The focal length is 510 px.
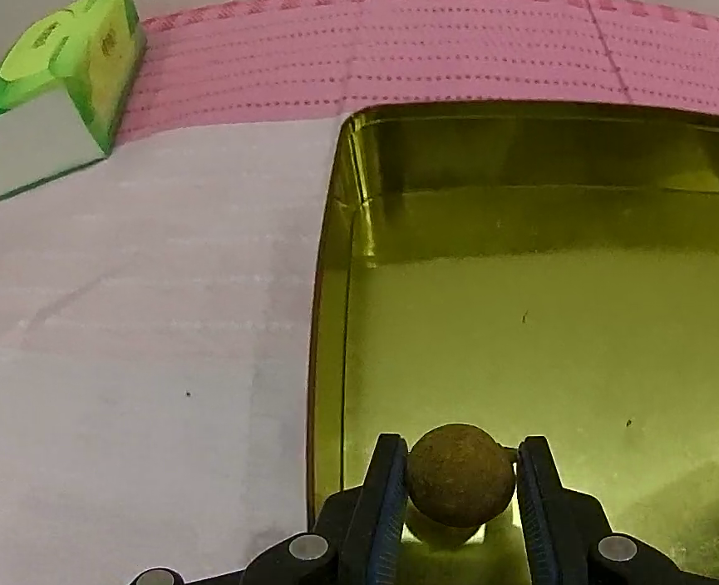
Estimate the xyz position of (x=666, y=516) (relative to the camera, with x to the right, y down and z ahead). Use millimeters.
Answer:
(98, 74, 133)

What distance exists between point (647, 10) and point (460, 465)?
1.185ft

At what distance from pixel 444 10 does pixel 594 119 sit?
18.2 centimetres

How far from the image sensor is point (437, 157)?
0.647 ft

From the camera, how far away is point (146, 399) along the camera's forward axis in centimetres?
18.4

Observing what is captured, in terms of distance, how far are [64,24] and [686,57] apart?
40.6 cm

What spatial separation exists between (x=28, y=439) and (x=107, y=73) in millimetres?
210

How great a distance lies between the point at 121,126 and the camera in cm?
28.7

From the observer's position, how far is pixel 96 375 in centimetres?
19.3

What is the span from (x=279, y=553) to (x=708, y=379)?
0.163 metres

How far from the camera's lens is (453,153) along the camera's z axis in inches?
7.66

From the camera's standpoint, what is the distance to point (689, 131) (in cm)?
17.0

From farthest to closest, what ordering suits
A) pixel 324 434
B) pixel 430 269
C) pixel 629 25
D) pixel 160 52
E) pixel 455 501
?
pixel 160 52 → pixel 629 25 → pixel 430 269 → pixel 324 434 → pixel 455 501

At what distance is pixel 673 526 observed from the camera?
13.1cm

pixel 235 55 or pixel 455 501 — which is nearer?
pixel 455 501

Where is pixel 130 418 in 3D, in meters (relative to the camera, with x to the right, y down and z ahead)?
(-0.091, 0.047, 0.181)

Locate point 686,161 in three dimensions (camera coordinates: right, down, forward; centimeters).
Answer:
(13.9, -5.9, 18.4)

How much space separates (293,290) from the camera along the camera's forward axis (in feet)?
0.656

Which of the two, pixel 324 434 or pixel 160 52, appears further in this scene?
pixel 160 52

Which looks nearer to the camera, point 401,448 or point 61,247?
point 401,448

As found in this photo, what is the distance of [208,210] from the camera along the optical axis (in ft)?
0.757

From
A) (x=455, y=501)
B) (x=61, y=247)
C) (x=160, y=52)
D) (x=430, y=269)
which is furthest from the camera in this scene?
(x=160, y=52)

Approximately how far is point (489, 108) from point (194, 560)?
0.190 metres
